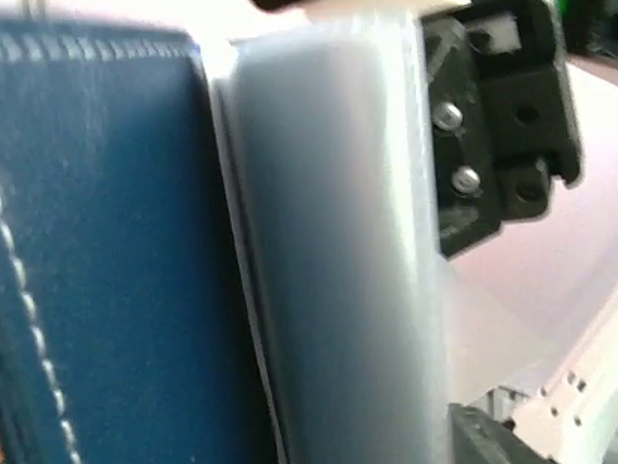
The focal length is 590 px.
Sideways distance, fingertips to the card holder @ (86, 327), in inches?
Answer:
0.7in to the left
